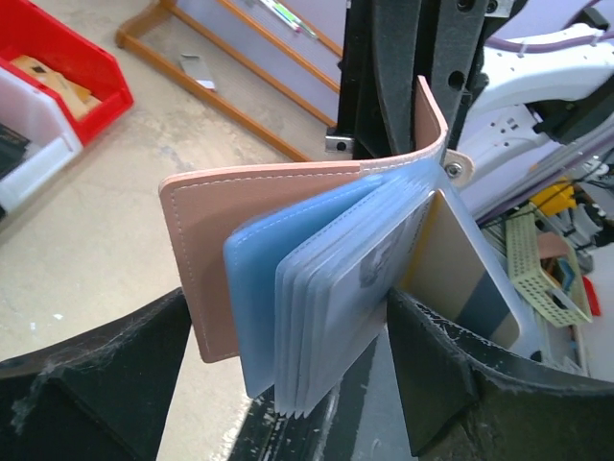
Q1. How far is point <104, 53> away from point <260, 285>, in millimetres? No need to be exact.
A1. 532 mm

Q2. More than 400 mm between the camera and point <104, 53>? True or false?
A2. true

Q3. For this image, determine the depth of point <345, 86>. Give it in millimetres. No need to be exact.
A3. 208 mm

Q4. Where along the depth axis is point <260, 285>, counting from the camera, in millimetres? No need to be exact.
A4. 108 mm

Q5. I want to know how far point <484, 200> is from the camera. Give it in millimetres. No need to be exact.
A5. 903 mm

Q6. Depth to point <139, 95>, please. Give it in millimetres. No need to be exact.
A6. 590 mm

